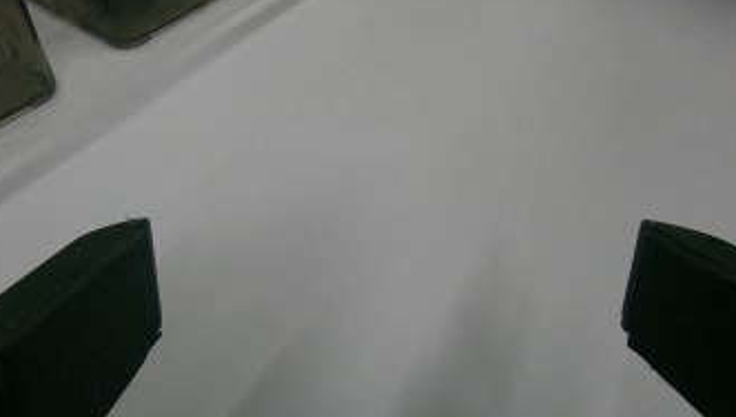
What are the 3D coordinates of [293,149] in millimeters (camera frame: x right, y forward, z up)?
(-29, 183, 23)

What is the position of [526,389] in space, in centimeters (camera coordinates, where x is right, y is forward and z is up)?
(4.5, 13.9, -5.1)

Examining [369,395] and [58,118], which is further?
[58,118]

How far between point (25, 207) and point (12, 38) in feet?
0.193

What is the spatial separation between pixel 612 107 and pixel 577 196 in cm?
6.7

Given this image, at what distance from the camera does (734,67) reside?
265 mm

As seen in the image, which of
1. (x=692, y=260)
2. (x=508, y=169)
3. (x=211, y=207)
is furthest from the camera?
(x=508, y=169)

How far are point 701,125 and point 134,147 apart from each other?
249 millimetres

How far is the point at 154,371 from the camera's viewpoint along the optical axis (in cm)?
12.6

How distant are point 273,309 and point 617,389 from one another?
103mm

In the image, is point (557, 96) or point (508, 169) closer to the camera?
point (508, 169)

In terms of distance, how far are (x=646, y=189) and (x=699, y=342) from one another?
0.466 ft

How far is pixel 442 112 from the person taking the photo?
20.9 cm

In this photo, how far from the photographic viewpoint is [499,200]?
18.2 centimetres

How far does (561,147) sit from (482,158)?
0.038 meters

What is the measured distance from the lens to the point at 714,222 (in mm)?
191

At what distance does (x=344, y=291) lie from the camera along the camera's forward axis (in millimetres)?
149

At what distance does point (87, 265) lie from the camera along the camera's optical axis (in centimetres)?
6.6

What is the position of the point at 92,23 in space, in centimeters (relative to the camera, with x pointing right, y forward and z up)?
(-12.0, 20.1, 8.0)

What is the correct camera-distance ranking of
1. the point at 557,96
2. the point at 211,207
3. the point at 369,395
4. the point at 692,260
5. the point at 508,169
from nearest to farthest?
the point at 692,260 < the point at 369,395 < the point at 211,207 < the point at 508,169 < the point at 557,96

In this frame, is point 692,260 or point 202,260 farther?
point 202,260

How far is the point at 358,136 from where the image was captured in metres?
0.193

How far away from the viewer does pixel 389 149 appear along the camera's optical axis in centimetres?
19.0
